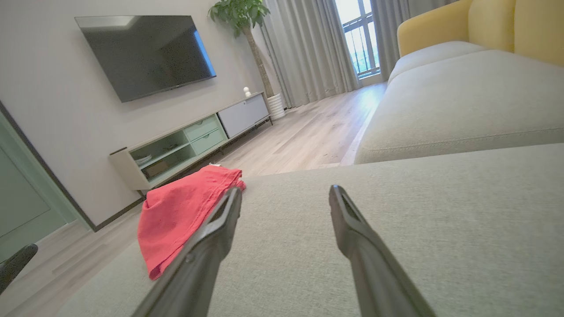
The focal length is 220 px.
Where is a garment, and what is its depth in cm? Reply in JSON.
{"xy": [180, 208], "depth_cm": 39.3}
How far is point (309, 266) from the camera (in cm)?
23.2
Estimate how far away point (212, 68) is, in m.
2.71
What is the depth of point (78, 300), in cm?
36.9
